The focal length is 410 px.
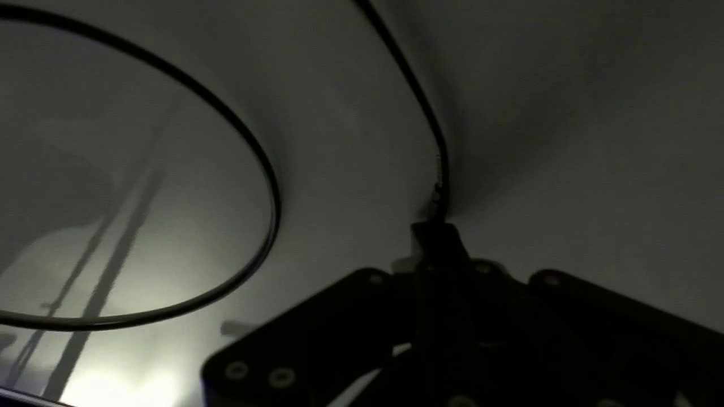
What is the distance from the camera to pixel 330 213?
0.555ft

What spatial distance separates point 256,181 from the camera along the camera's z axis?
15.7 cm

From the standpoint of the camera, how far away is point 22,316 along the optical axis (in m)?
0.225

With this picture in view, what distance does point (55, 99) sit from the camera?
5.18 inches

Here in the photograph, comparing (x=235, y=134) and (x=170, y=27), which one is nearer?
(x=170, y=27)

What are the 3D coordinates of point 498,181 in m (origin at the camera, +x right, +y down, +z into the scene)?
(0.051, -0.009, 0.158)

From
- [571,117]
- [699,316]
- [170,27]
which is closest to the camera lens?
[170,27]

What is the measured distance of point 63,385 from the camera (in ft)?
0.956

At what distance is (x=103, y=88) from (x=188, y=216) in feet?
0.195

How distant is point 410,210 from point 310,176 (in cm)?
4.3

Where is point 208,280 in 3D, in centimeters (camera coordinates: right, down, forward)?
(-7.6, 3.7, 20.4)

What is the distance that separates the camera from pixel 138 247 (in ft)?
0.612

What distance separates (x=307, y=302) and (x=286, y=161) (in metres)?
0.060

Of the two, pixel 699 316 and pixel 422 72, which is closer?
pixel 422 72

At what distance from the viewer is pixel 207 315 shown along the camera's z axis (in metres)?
0.227

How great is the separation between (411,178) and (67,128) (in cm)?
12.0

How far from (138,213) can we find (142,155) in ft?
0.109

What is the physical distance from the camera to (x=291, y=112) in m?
0.135

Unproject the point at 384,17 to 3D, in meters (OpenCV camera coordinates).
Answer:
(0.006, -0.052, 0.115)

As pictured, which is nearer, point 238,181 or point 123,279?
point 238,181

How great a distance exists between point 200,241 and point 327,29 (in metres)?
0.112

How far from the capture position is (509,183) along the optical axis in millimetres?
159

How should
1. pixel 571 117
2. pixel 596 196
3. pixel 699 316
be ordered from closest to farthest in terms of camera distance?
pixel 571 117 → pixel 596 196 → pixel 699 316
